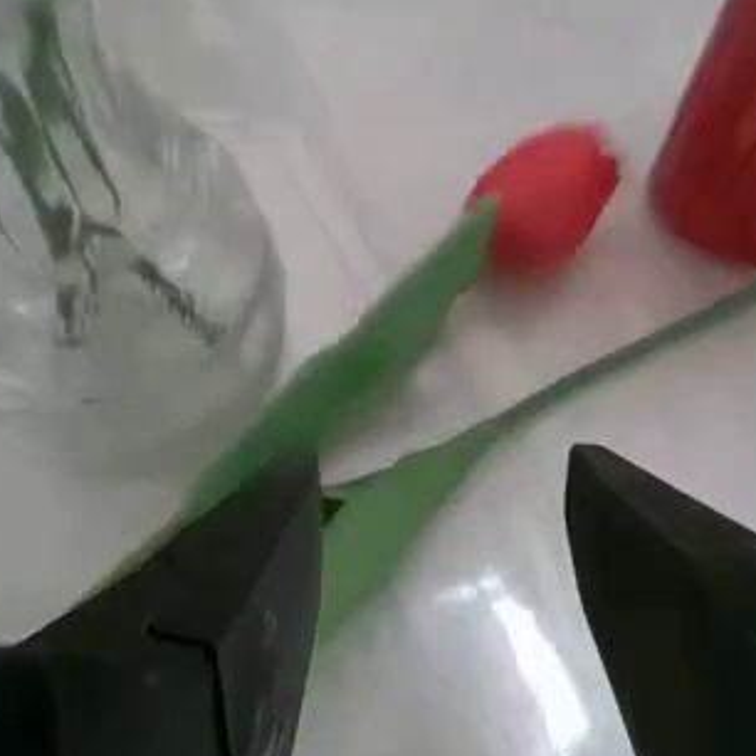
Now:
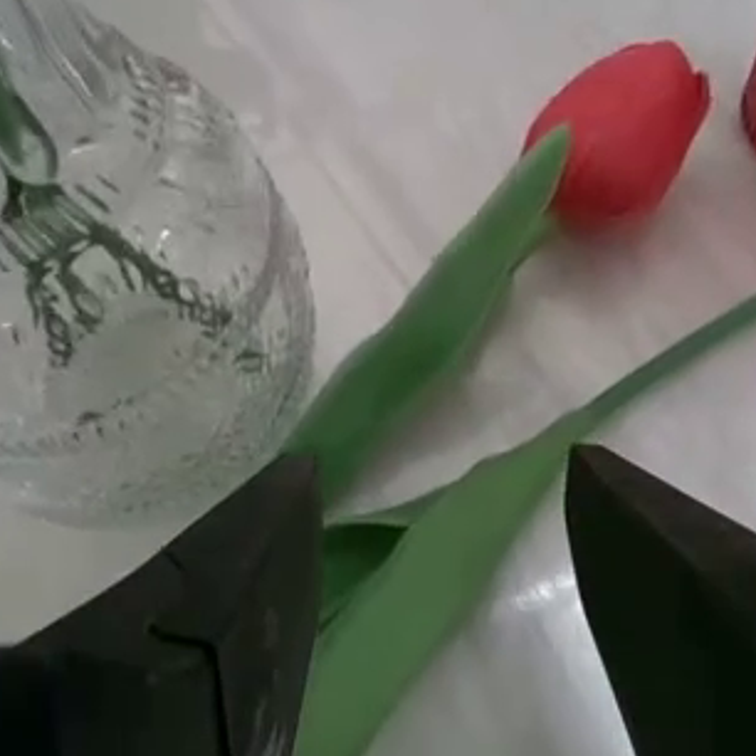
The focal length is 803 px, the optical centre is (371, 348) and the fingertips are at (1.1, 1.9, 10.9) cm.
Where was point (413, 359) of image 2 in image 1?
[363, 368]
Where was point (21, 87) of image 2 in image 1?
[103, 158]
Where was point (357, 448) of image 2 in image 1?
[315, 437]
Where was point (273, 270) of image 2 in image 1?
[262, 293]
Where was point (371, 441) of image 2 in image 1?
[323, 431]
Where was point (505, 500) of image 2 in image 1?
[425, 487]
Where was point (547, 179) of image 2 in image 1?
[481, 234]
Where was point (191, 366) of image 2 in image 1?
[190, 366]
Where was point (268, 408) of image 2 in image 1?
[241, 400]
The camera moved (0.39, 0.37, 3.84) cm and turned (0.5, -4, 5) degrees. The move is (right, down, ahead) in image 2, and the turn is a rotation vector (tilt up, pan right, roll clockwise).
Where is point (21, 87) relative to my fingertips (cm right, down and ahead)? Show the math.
Same point in image 1: (103, 158)
Lens distortion: small
Without the rotation = (103, 158) rotated by (-0.5, 4, -5) degrees = (150, 190)
Disparity in x = 150 - 21 = 129 px
Pixels from centre = 150 - 371 = -221 px
Depth = (focal length * move right - pixels from centre * move ahead) / disparity = (803 * 0.39 - (-221) * 3.84) / 129 = (313.17 - (-848.64)) / 129 = 1161.81 / 129 = 9.0 cm
Right of the camera = (x - centre x) * depth / focal length = (21 - 371) * 9.0 / 803 = -3.9 cm
Down from the camera = (y - centre y) * depth / focal length = (87 - 348) * 9.0 / 803 = -2.9 cm
From the fingertips = (right, down, depth) - fingertips = (-3.9, -2.9, 9.0) - (1.1, 1.9, 10.9) = (-5.0, -4.8, -1.9) cm
Would the fingertips close on that exact spot? no
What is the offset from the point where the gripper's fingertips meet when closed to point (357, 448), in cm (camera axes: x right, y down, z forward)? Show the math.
Same point in image 1: (315, 437)
Lens distortion: small, but the point shifts too little to triangulate reliably
Depth: about 16.4 cm
Right of the camera = (x - centre x) * depth / focal length = (357 - 371) * 16.4 / 803 = -0.3 cm
Down from the camera = (y - centre y) * depth / focal length = (448 - 348) * 16.4 / 803 = 2.0 cm
From the fingertips = (right, down, depth) - fingertips = (-0.3, 2.0, 16.4) - (1.1, 1.9, 10.9) = (-1.4, 0.1, 5.5) cm
Would the fingertips close on that exact spot? no
